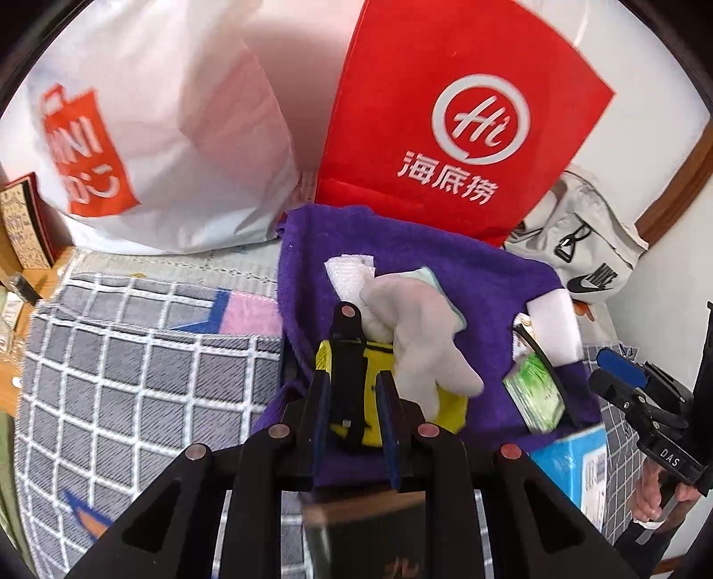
(1) Estimate the true distance between the surface at (141, 188) and the surface at (551, 448).
[A] 174 millimetres [B] 372 millimetres [C] 38 millimetres [D] 82 millimetres
Solution: B
(2) What is the Euclidean distance between the surface at (448, 414) and the surface at (399, 295)?
[A] 89 millimetres [B] 242 millimetres [C] 146 millimetres
Solution: A
(3) Based on this photo, what's the distance between the surface at (190, 373) and the surface at (541, 345)?
[A] 743 millimetres [B] 340 millimetres
Solution: B
(4) How far off is the surface at (399, 295) from whoever took this picture?
[A] 282 millimetres [B] 170 millimetres
Solution: B
(5) distance camera the surface at (141, 188)
[A] 114 millimetres [B] 196 millimetres [C] 338 millimetres [D] 66 millimetres
Solution: A
